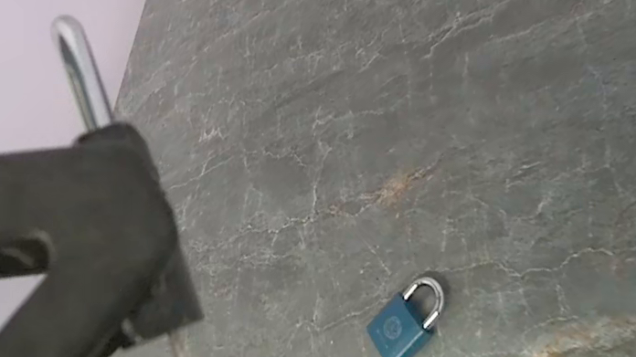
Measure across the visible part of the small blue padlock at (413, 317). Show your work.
Physical size ≈ 4.2 cm
Edges: (379, 352), (443, 288)
Size in pixels = sqrt((443 - 379)^2 + (352 - 288)^2) = 91 px
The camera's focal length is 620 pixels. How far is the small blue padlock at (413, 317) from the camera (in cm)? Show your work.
Distance from the camera = focal length * physical size / size in pixels = 620 * 4.2 / 91 = 28.6 cm
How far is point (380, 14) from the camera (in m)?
0.388
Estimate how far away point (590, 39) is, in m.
0.274
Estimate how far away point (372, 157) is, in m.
0.356
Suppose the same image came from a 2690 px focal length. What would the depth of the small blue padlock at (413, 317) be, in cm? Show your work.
Distance from the camera = focal length * physical size / size in pixels = 2690 * 4.2 / 91 = 124.2 cm
